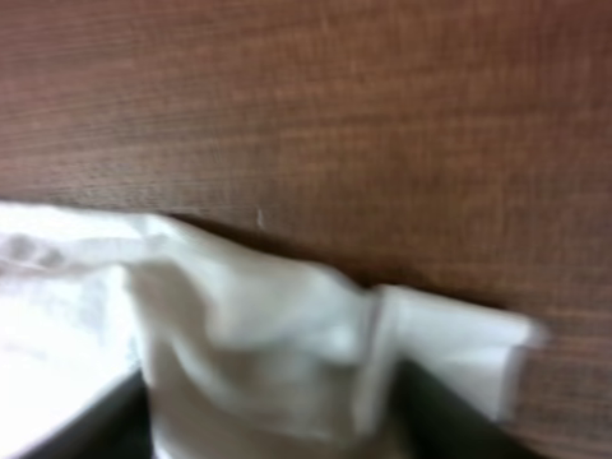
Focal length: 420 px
**Question:** What distance separates the spot at pixel (254, 207) from the camera in millimeters?
**Answer:** 112 mm.

**Question:** Compared with the spot at pixel (156, 203), is the spot at pixel (528, 149) closer to the camera?
**Answer:** Yes.

**Question:** What is the true 3D distance from the spot at pixel (344, 268) to the spot at pixel (156, 203) in millimeters?
**Answer:** 58 mm.

